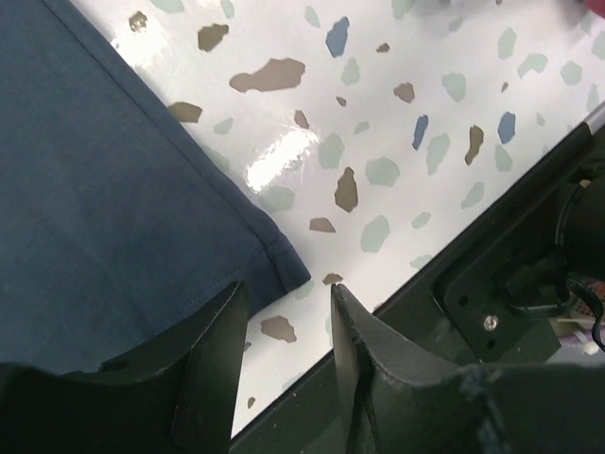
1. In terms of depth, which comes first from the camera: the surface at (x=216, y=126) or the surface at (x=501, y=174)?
surface at (x=216, y=126)
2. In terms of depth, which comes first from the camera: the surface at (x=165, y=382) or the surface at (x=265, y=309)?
surface at (x=165, y=382)
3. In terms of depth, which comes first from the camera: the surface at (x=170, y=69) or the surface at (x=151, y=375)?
surface at (x=151, y=375)
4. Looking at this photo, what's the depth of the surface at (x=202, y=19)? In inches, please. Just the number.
5.3
